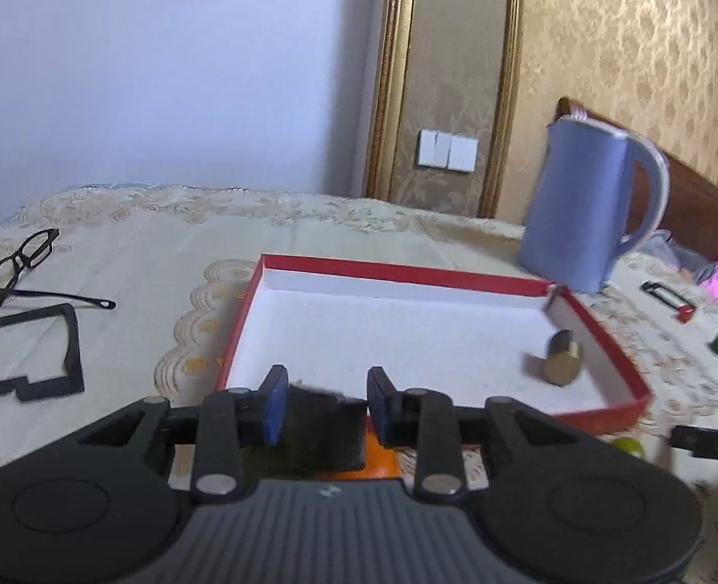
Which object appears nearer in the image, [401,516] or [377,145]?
[401,516]

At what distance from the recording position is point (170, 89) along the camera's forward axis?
0.746 m

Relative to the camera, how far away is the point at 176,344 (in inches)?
10.24

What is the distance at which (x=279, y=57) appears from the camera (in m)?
0.788

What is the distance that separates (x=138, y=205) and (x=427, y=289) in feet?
1.479

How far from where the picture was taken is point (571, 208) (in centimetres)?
44.2

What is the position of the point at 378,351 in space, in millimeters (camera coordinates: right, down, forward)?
(15, 45, 290)

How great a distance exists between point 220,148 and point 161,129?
16.1cm

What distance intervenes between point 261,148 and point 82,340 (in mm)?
752

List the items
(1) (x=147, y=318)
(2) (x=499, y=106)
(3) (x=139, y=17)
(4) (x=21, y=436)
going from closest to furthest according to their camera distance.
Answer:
(4) (x=21, y=436), (1) (x=147, y=318), (3) (x=139, y=17), (2) (x=499, y=106)

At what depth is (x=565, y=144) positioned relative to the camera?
1.423 feet

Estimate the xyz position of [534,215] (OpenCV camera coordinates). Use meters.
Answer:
(0.252, -0.107, 0.502)

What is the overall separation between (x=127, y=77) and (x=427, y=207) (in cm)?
84.0

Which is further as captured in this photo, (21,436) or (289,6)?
(289,6)

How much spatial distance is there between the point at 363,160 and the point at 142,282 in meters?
0.678

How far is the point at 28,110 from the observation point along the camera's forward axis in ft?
2.043

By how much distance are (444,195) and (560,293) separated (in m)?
0.657

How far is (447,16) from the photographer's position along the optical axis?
30.04 inches

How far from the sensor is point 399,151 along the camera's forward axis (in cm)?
89.2

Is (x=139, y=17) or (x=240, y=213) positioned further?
(x=139, y=17)

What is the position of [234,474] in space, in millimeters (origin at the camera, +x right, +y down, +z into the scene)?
(-22, 34, 63)

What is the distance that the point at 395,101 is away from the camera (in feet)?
2.680

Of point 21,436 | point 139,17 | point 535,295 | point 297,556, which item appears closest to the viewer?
point 297,556
